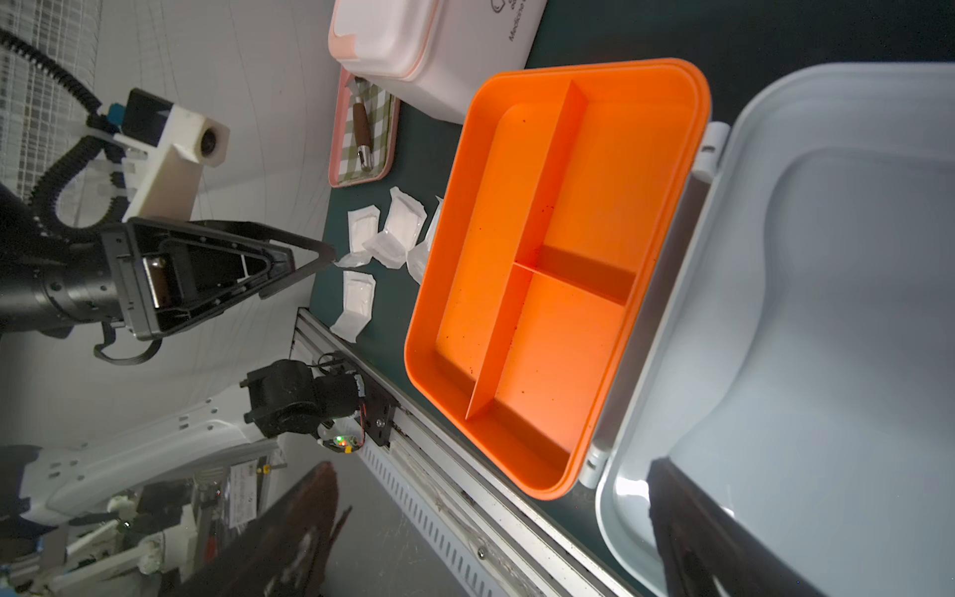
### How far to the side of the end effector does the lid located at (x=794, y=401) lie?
13.5 cm right.

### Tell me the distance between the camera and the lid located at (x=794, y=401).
14.7 cm or so.

